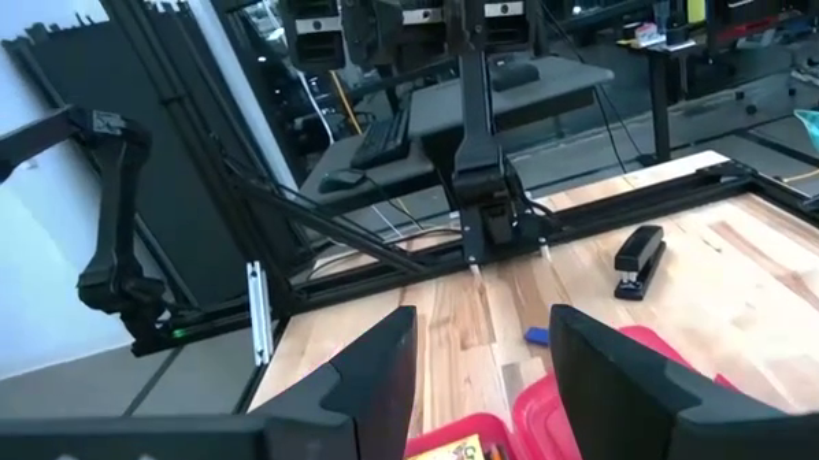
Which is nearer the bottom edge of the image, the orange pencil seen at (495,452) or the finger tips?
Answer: The orange pencil seen at (495,452) is nearer the bottom of the image than the finger tips.
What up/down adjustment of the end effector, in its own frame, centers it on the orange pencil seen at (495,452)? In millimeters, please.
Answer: It's 230 mm down in the gripper's frame.
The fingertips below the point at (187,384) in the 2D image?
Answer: No.
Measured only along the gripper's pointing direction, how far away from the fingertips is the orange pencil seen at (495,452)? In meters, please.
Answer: That'd be 0.185 m.
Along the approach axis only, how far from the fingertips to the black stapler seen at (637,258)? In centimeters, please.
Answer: 36.7 cm or so.
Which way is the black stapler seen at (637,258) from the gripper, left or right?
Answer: Right for the black stapler seen at (637,258).
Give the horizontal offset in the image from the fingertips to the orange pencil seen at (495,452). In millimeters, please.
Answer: About 28 mm right.
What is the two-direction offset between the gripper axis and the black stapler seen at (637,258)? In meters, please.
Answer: You'd move 0.203 m right and 0.131 m down.
